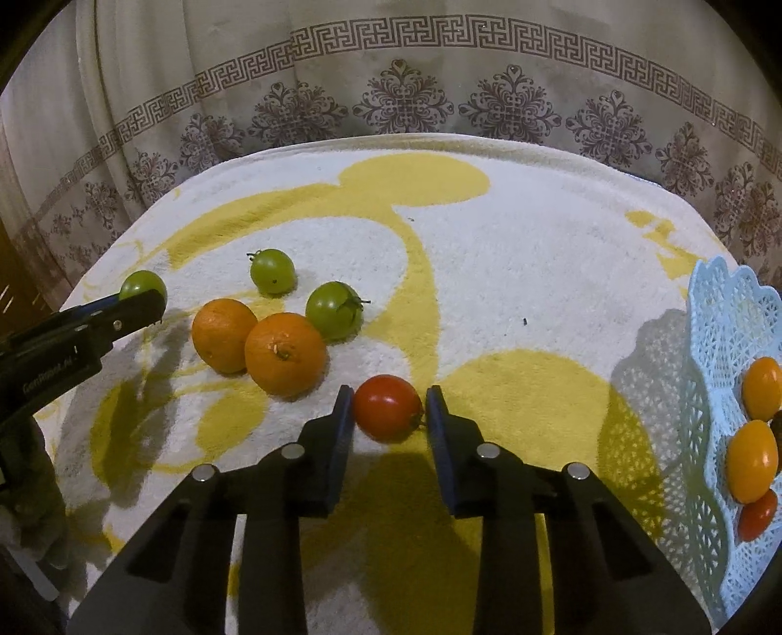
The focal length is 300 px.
Before I do anything, I need to know how wide the red tomato located at (386, 406) is. About 28 mm.
Could you work out the distance between the red tomato located at (386, 406) and the orange located at (286, 353)? Just about 47 mm.
What depth does the camera see the orange located at (286, 353) at? Around 121 mm.
